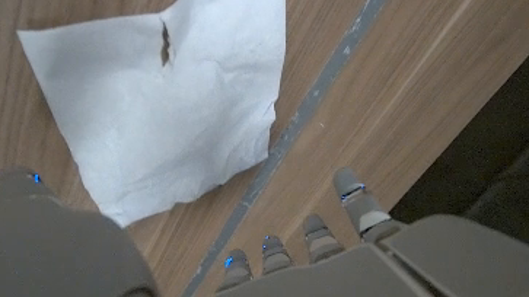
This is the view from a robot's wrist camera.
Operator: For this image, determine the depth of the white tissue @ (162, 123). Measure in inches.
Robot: 8.7 inches or so.
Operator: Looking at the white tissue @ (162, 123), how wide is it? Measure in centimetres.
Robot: Approximately 15.4 centimetres.
